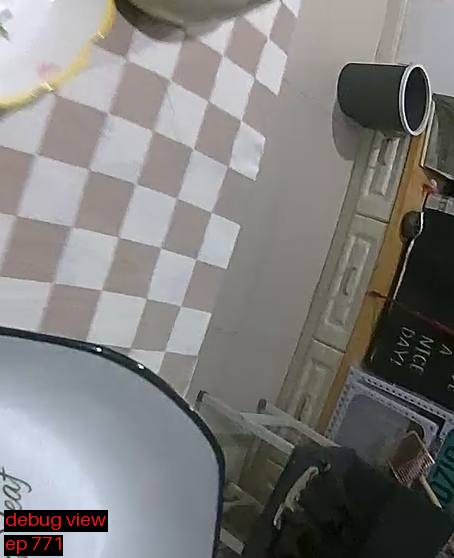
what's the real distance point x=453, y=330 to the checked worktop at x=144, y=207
Estimated: 1.67 metres.

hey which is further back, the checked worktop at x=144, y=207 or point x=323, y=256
My answer is point x=323, y=256.

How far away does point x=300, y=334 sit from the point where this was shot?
It's about 2.09 metres away.

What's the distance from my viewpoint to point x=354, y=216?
Looks like 2.02 metres.

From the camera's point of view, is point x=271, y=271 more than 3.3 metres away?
No

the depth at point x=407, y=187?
I'd estimate 1.92 metres.

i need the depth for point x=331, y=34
It's about 1.76 metres away.

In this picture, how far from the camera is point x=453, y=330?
Depth: 1.81 metres.

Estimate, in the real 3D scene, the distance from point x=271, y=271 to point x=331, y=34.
0.84 metres

